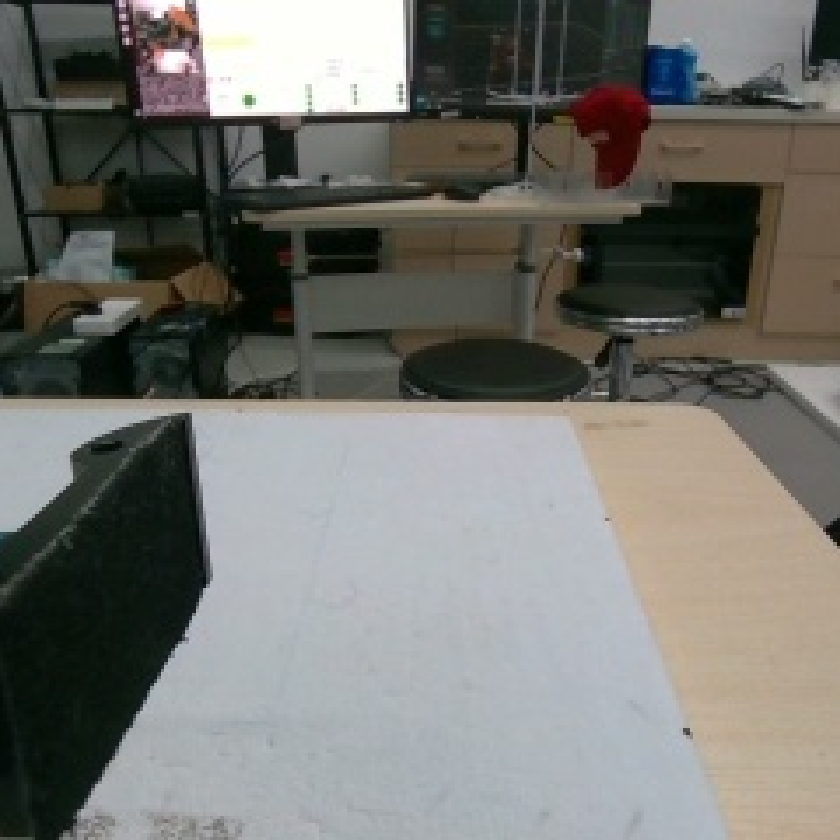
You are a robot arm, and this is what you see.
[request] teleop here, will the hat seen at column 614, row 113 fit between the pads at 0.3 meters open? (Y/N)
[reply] Y
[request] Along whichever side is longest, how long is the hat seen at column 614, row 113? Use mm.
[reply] Approximately 187 millimeters
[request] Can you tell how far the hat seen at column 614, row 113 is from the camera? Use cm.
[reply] Approximately 151.9 centimeters
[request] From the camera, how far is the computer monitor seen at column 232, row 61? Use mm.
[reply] Approximately 1643 millimeters
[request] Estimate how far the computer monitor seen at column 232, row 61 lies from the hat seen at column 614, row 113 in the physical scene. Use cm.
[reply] Approximately 82.6 centimeters
